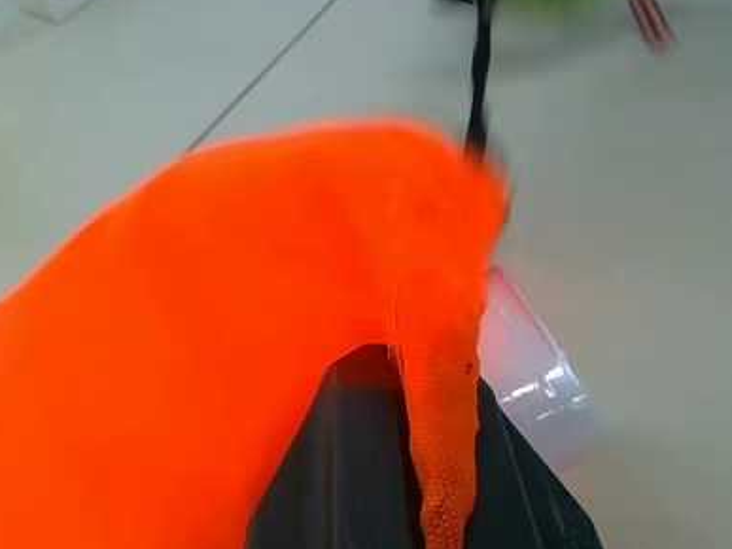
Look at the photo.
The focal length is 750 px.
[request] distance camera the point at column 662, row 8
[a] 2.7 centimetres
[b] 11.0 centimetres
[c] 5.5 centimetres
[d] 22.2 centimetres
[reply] d
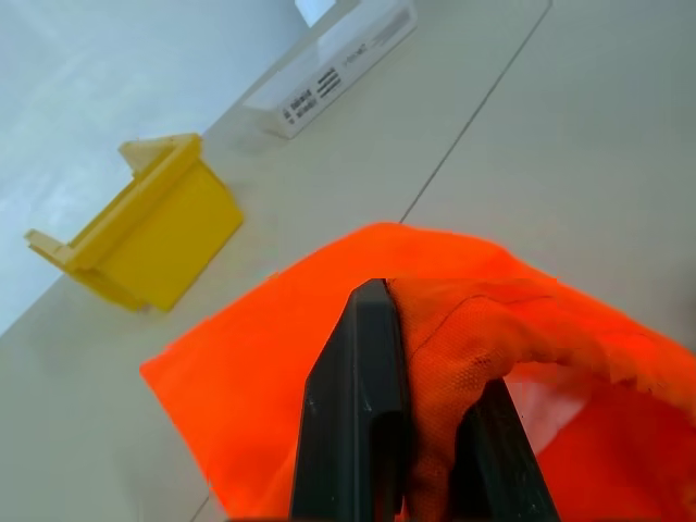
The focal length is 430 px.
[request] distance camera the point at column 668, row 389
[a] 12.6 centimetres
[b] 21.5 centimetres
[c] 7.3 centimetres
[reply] c
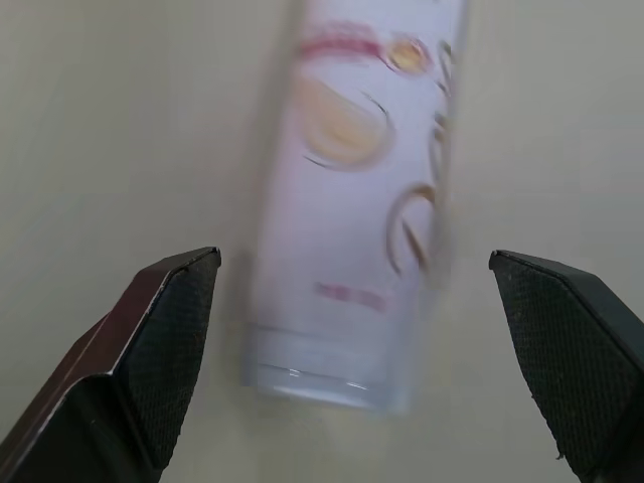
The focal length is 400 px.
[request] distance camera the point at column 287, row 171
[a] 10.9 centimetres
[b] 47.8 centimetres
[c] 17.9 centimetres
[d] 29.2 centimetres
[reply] a
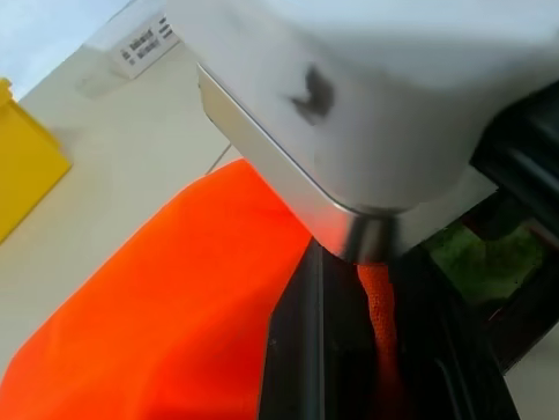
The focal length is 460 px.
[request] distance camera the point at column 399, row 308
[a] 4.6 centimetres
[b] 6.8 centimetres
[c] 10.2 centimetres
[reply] b
